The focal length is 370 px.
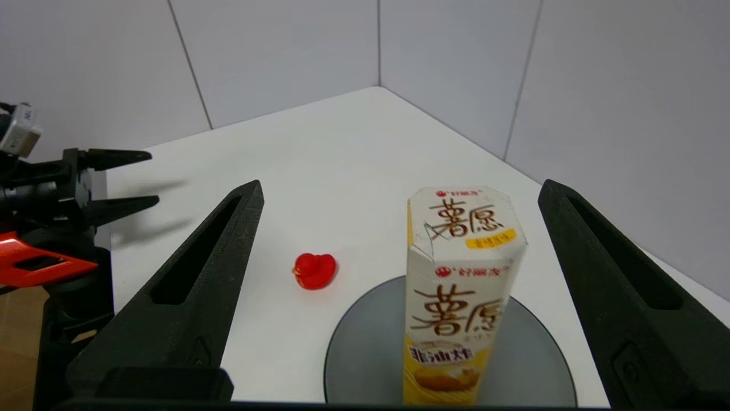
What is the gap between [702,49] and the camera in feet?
1.117

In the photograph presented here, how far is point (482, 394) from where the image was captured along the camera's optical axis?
0.337 meters

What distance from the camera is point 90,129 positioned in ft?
1.965

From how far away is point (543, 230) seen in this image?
1.733 ft

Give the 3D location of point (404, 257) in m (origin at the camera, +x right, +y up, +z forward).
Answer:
(0.046, -0.060, 0.471)

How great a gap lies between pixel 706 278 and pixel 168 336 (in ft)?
1.805

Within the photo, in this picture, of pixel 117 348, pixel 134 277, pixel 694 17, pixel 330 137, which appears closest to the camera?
pixel 117 348

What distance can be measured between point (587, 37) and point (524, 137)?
0.162m

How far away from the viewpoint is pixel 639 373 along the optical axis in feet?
0.252

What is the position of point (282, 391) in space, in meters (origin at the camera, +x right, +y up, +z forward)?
(-0.077, -0.161, 0.330)

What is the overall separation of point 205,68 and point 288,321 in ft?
1.604

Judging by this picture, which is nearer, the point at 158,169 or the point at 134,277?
the point at 134,277

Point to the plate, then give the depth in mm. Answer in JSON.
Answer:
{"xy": [365, 343], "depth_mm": 372}

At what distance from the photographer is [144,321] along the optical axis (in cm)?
7.4

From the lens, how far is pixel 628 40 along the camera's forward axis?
0.387 meters

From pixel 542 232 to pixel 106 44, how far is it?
69.7 centimetres

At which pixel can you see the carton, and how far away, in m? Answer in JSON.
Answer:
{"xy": [457, 296], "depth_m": 0.202}

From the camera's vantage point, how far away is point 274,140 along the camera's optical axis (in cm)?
70.0

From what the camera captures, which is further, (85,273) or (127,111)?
(127,111)
